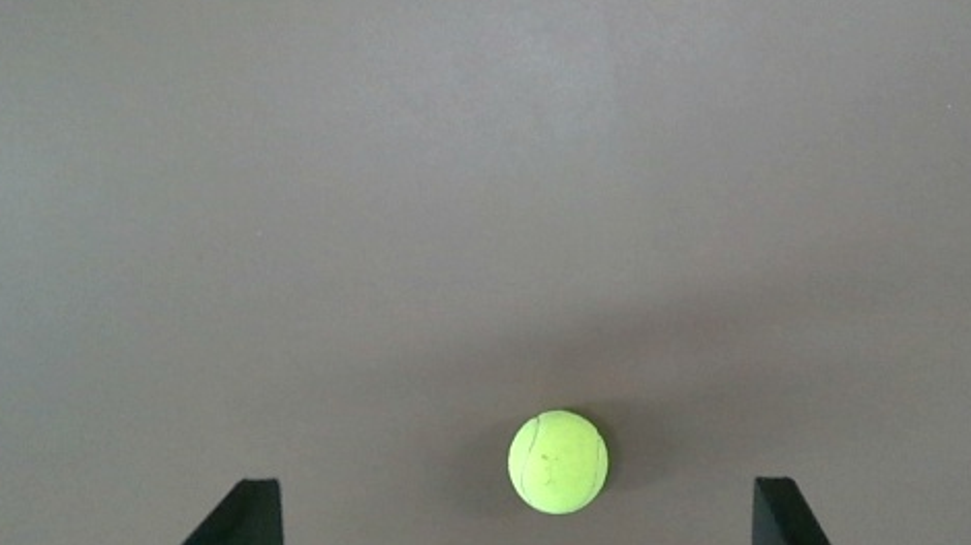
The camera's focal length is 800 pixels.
the tennis ball z-depth (m): 0.508
the tennis ball grasp width (m): 0.064
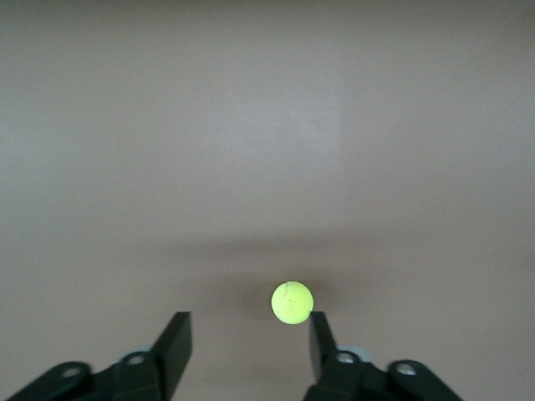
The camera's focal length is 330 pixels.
the tennis ball z-depth (m): 0.487
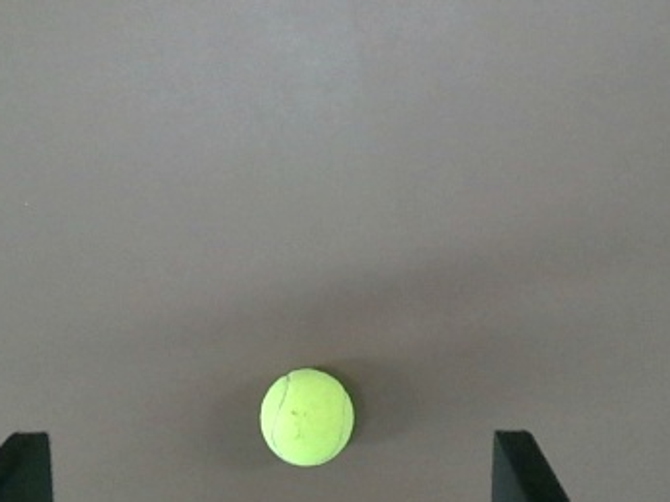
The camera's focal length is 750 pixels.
the tennis ball z-depth (m): 0.505
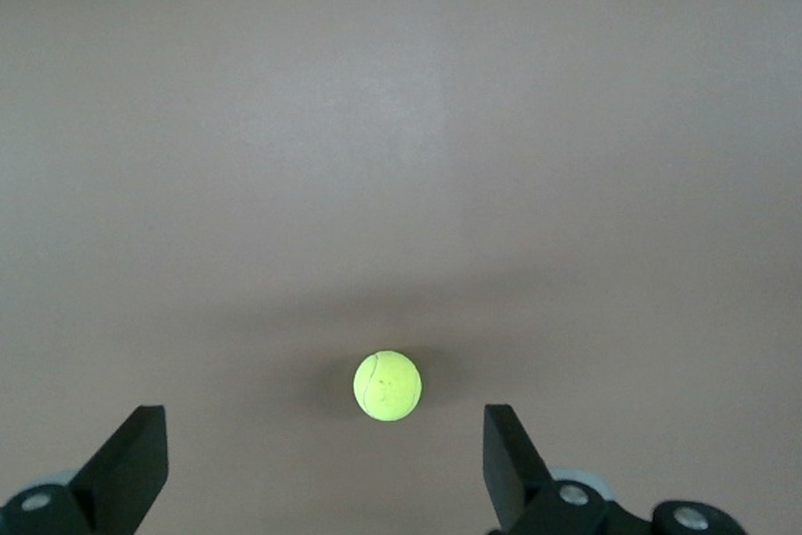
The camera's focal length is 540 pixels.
the tennis ball z-depth (m): 0.502
